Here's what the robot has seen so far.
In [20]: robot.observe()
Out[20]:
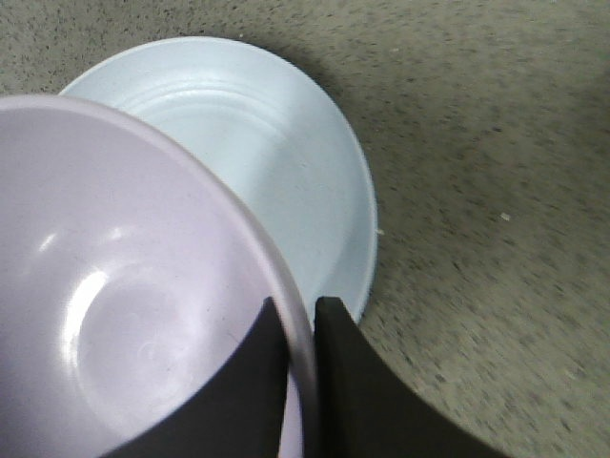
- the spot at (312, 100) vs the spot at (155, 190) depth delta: 12.3 cm
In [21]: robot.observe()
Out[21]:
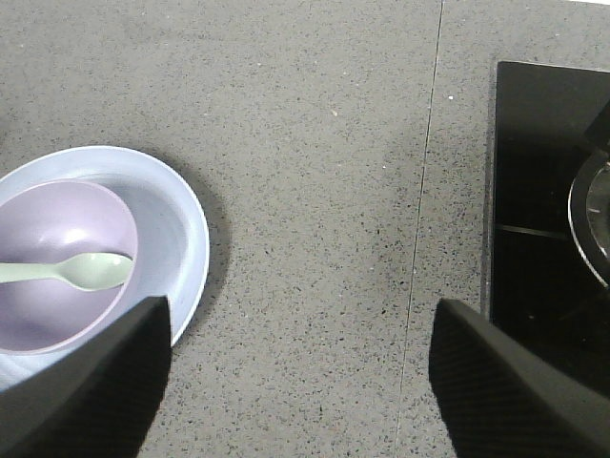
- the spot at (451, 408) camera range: 10.7 cm
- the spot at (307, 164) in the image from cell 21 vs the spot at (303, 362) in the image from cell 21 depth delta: 8.4 cm
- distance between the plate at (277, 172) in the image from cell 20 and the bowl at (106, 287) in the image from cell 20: 13.6 cm
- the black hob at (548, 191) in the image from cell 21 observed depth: 41.1 cm
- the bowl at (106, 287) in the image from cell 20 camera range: 15.5 cm
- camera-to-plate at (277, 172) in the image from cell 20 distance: 27.3 cm
